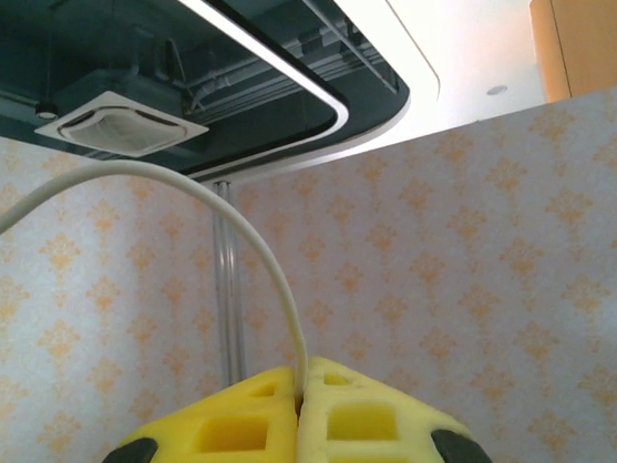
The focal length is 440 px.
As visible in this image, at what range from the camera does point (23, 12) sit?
112.75 inches

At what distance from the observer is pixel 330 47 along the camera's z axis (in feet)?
9.63

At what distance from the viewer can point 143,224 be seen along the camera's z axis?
0.76 meters

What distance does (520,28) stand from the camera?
2373 millimetres

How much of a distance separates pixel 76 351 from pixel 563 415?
70.1 cm

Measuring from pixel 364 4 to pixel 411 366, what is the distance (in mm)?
1880

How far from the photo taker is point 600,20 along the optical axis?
1.96 metres

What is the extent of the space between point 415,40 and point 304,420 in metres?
2.67

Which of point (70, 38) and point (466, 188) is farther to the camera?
point (70, 38)

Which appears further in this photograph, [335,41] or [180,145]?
[180,145]

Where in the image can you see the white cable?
(174, 183)

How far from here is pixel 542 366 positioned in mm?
636

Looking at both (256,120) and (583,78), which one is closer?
(583,78)

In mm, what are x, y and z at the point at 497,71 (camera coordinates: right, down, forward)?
(1245, -1053, 2846)

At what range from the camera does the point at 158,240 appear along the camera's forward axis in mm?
785

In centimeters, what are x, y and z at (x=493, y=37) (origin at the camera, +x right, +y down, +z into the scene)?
(104.8, -110.2, 244.5)

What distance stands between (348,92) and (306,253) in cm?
285.2

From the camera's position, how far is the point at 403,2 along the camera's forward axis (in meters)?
2.10
